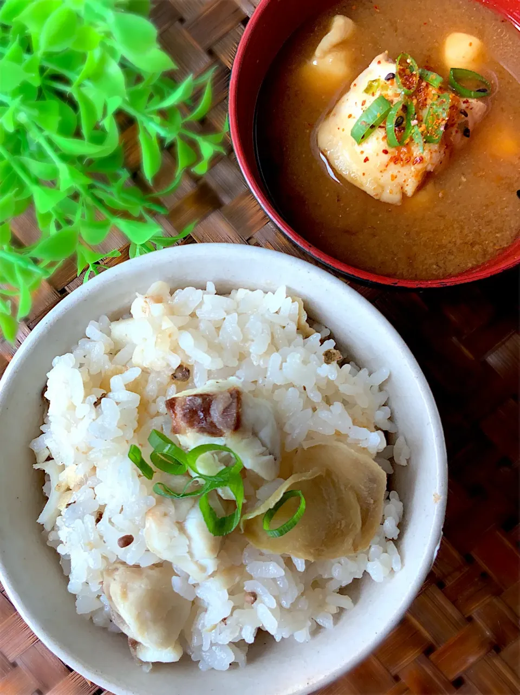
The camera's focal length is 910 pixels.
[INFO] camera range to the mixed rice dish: 220 millimetres
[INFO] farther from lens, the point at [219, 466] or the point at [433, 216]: The point at [433, 216]
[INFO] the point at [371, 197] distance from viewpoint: 267 millimetres
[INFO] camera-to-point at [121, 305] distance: 251 millimetres
